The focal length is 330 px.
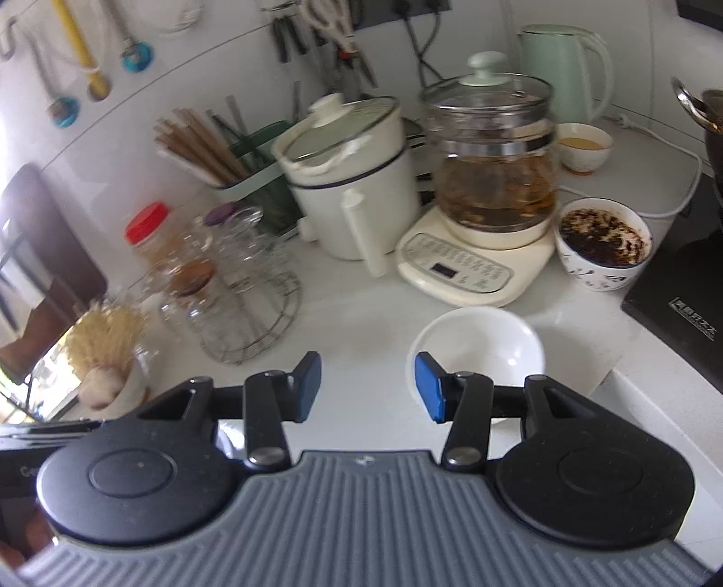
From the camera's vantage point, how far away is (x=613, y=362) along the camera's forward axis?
264 millimetres

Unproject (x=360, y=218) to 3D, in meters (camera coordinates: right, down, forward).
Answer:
(-0.006, -0.063, 0.357)

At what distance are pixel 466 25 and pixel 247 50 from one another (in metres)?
0.519

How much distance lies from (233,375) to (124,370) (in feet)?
0.537

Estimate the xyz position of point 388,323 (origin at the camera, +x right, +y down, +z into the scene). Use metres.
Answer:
(0.026, 0.054, 0.389)

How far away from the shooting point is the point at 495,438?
248 mm

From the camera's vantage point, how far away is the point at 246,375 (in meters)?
0.390

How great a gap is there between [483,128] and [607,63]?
0.415m

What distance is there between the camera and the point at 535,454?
52mm

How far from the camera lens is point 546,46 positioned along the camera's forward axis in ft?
1.427

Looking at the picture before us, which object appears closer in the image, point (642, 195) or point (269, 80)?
point (642, 195)

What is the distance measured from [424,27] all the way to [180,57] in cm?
50.2

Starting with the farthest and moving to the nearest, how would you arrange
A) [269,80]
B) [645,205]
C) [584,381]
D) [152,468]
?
[269,80]
[645,205]
[584,381]
[152,468]

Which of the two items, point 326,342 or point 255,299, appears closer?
point 326,342

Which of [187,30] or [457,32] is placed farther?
[457,32]

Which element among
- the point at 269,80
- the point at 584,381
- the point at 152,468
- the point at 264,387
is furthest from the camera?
the point at 269,80

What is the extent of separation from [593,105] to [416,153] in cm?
39.9

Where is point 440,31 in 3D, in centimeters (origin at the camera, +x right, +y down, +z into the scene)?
(16.9, -55.7, 59.4)

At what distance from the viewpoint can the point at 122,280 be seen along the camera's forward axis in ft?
1.784

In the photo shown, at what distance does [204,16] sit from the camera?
0.383m

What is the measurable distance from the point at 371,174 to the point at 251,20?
0.386 meters

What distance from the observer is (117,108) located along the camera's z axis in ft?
1.290

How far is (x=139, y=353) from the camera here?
1.577 feet
